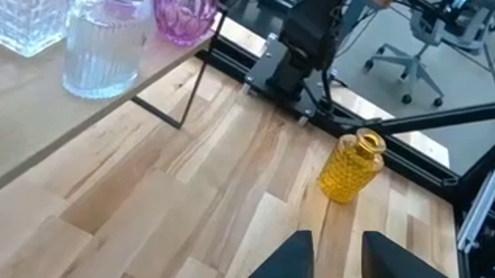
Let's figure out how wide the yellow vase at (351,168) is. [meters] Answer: roughly 0.067 meters
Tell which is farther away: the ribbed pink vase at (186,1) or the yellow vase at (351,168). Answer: the yellow vase
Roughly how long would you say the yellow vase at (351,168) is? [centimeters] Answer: roughly 11.1 centimeters
